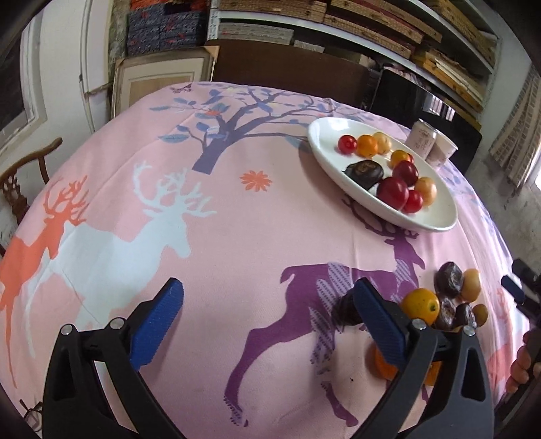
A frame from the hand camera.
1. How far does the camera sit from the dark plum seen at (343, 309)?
approximately 13.9 centimeters
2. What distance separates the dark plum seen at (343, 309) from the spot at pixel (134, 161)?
approximately 25.8 centimeters
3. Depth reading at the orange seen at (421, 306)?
approximately 11.5 centimeters
